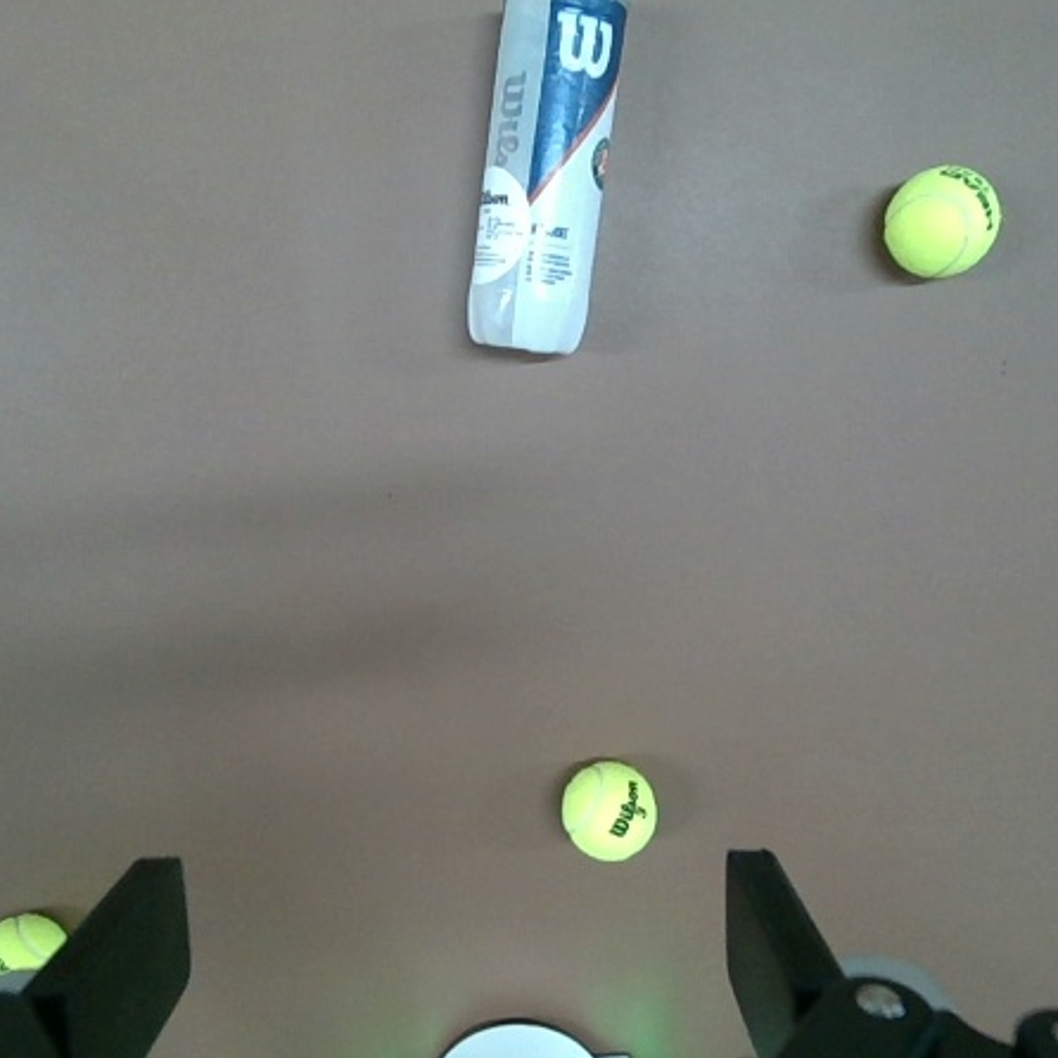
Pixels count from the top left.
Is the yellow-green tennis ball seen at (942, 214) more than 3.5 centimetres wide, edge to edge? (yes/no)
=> Yes.
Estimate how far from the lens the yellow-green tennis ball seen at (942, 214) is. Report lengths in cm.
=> Estimated at 55.4 centimetres.
